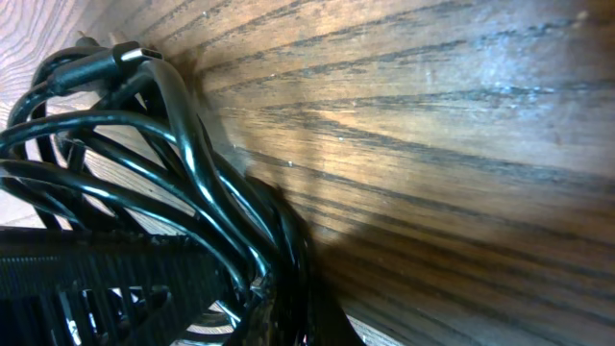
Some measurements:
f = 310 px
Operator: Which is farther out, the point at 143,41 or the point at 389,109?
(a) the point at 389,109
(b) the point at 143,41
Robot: (b) the point at 143,41
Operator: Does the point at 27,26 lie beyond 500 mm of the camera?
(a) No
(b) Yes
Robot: (a) No
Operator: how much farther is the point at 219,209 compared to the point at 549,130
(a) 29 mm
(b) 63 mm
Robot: (a) 29 mm
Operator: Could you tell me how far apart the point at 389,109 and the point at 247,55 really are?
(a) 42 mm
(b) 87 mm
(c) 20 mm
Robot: (a) 42 mm
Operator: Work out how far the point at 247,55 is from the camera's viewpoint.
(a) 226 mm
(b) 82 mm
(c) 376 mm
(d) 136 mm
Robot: (b) 82 mm
